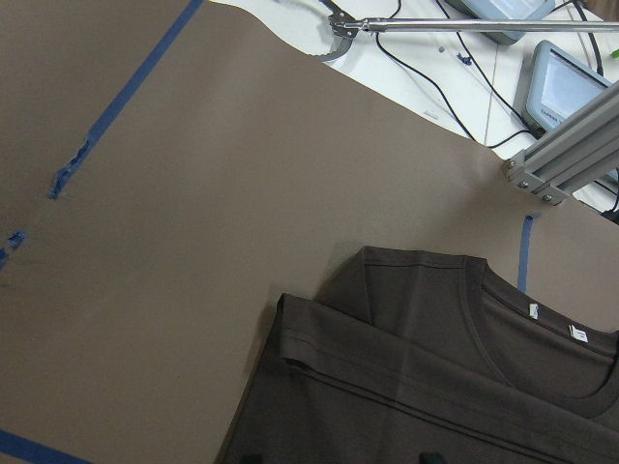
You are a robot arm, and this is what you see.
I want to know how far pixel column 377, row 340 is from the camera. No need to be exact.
36 centimeters
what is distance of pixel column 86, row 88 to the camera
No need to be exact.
36 centimeters
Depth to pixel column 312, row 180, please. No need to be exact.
40 centimeters
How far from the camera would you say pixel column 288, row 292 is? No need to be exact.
35 centimeters
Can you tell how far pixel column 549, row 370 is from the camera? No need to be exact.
41 centimeters
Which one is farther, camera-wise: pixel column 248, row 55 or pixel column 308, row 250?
pixel column 248, row 55
